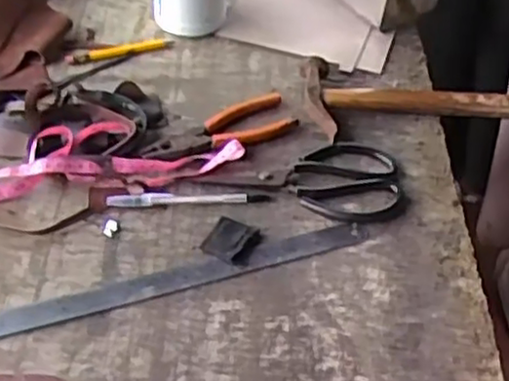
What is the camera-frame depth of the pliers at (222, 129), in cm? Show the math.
Edge pixels: (158, 156), (291, 116)
Actual size parallel to the image plane ≈ 14.3 cm
Size in the image = sqrt((291 - 158)^2 + (156 - 116)^2) = 139 px
Focal length ≈ 710 px
Distance from the camera = focal length * actual size / size in the image = 710 * 14.3 / 139 = 73.0 cm
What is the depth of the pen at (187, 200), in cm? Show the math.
Edge pixels: (105, 201), (269, 200)
Actual size parallel to the image plane ≈ 15.4 cm
Size in the image = sqrt((269 - 105)^2 + (201 - 200)^2) = 164 px
Distance from the camera = focal length * actual size / size in the image = 710 * 15.4 / 164 = 66.7 cm
